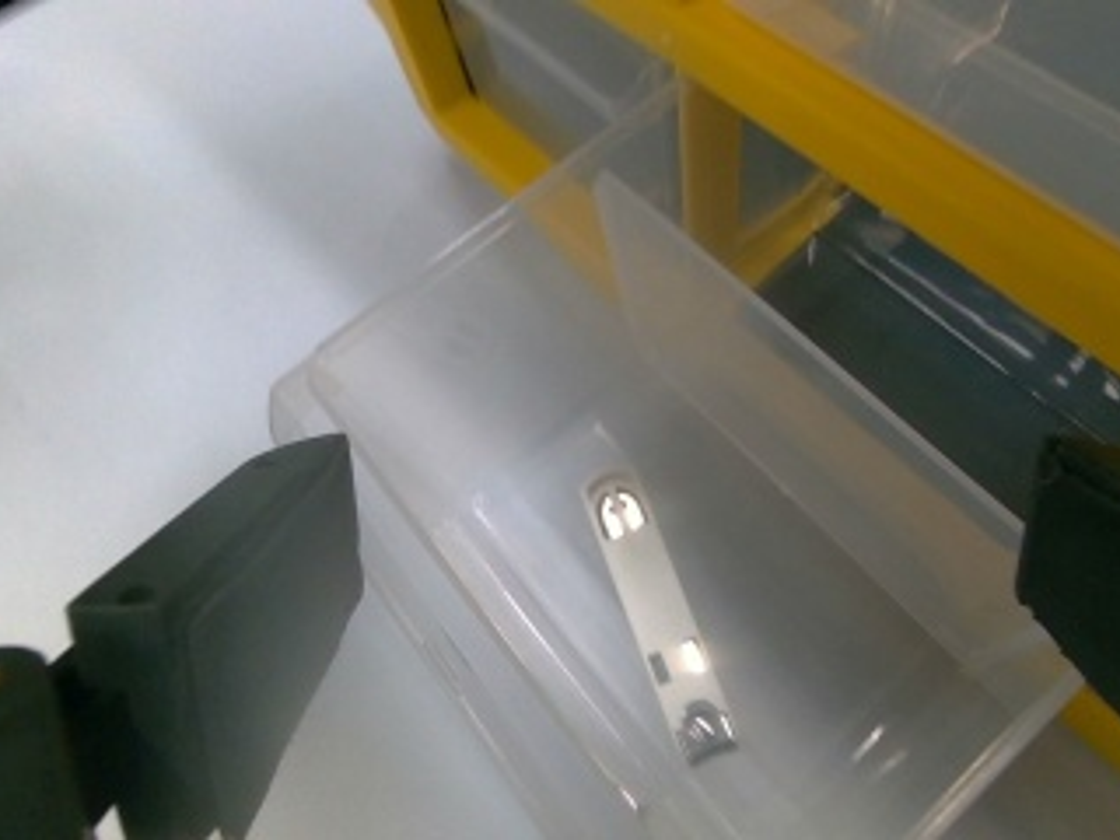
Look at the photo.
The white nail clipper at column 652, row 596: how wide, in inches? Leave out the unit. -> 0.6
